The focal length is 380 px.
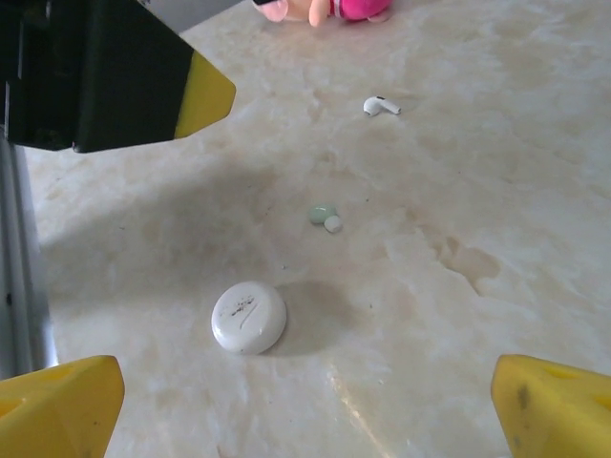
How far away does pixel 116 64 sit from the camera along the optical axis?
0.128m

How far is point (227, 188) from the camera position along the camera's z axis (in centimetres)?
33.6

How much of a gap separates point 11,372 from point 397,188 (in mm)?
323

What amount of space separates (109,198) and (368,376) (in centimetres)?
29.5

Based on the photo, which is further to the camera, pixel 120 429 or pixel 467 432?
pixel 120 429

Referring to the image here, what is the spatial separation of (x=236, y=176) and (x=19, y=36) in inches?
8.97

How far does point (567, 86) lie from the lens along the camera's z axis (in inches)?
12.38

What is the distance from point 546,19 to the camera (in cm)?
37.1

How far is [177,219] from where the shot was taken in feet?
1.076

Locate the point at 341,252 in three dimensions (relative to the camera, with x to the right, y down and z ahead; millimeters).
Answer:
(26, 14, 273)

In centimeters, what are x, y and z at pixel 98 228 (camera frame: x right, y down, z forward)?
(-19.1, -0.4, 34.5)

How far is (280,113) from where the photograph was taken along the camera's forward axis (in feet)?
1.250

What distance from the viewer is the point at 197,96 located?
5.91 inches

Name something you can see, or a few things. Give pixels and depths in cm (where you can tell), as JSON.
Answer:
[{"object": "white case", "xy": [248, 318], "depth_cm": 23.7}, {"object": "white earbud", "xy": [383, 106], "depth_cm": 34.3}, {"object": "desk", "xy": [496, 191], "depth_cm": 27.3}, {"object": "plush toy", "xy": [324, 8]}, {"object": "pale green earbud", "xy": [324, 218], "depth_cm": 28.6}]

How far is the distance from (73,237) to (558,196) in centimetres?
40.2

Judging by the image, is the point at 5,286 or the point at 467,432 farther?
the point at 5,286

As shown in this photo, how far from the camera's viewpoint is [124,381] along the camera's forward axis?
9.95 inches

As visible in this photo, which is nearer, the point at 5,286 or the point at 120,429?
the point at 120,429
